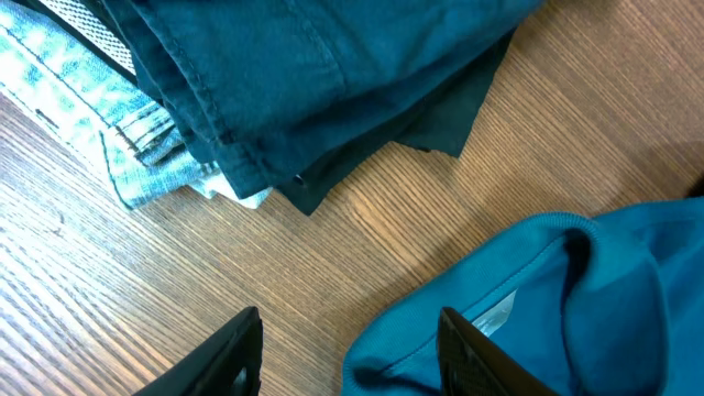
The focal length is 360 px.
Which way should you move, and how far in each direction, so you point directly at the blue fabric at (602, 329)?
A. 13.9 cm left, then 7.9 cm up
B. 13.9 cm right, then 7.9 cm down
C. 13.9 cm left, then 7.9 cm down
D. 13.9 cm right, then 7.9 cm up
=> B.
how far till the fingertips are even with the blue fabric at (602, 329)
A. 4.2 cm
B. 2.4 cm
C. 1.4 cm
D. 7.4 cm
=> D.
